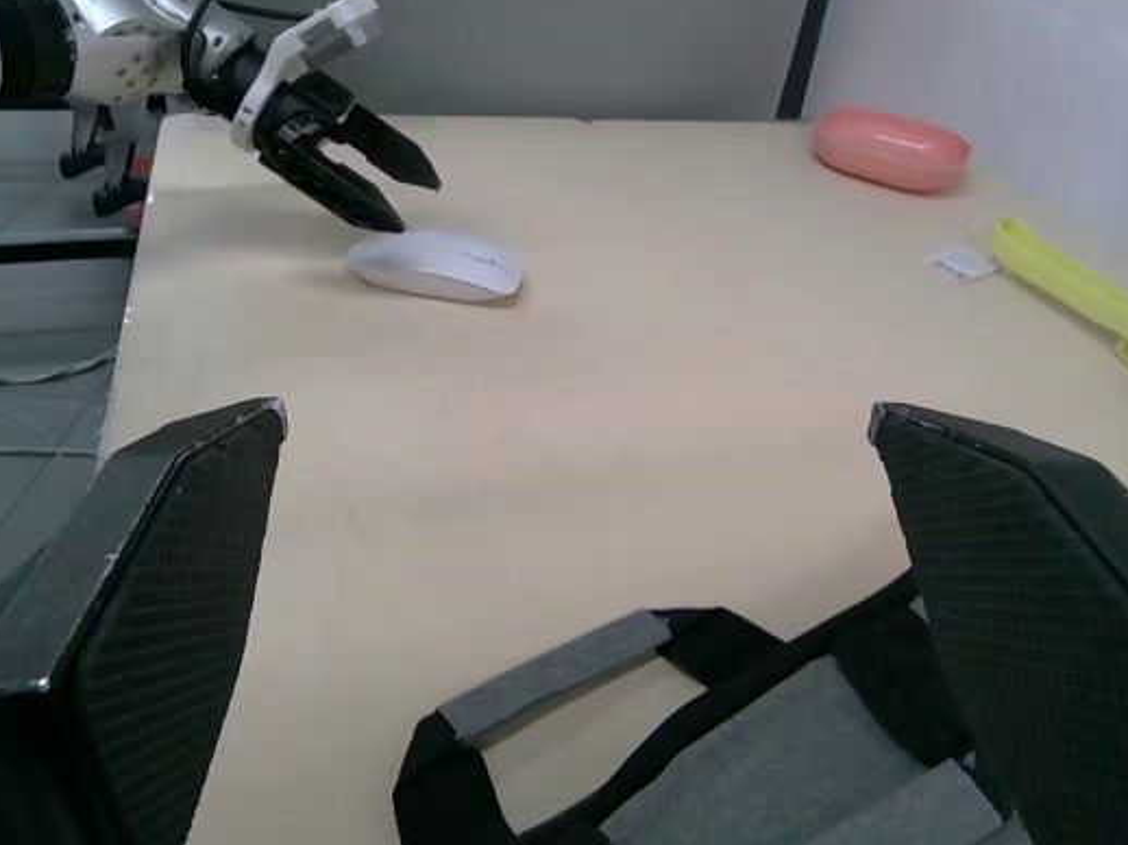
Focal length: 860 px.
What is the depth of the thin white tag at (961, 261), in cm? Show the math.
Real span ≈ 4.0 cm
Opposite edges: (940, 251), (989, 275)
Span in pixels = √((989 − 940)² + (275 − 251)²) = 55 px
Depth = focal length × real span ÷ span in pixels = 860 × 4.0 ÷ 55 = 62.5 cm
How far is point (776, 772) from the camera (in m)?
0.257
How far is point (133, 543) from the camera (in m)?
0.066
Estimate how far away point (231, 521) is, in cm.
8.5
